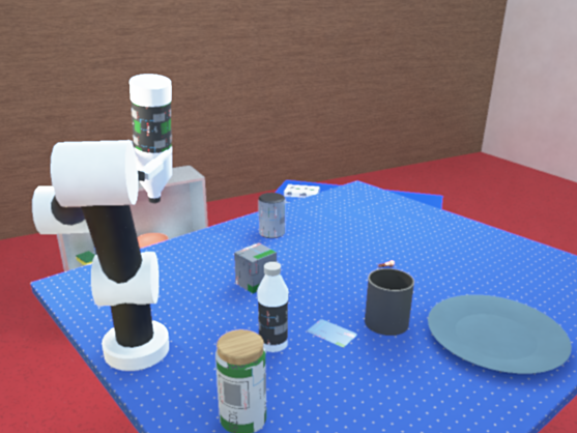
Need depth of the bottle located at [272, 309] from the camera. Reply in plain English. Looking through the camera, the bottle located at [272, 309] is about 93.8 cm away.
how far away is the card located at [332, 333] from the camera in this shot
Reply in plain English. The range from the camera to the card located at [332, 333] is 103.2 cm.
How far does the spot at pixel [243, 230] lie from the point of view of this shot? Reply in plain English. Relative to the camera, the spot at pixel [243, 230] sits at a depth of 148.0 cm.
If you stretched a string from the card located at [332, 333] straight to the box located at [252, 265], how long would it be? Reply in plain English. The vector from the card located at [332, 333] to the box located at [252, 265] has a length of 23.2 cm.
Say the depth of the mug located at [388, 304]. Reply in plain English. In camera coordinates, the mug located at [388, 304] has a depth of 100.0 cm.
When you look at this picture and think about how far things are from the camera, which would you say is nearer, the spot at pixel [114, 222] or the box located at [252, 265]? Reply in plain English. The nearer to the camera, of the spot at pixel [114, 222] and the box located at [252, 265], is the spot at pixel [114, 222].
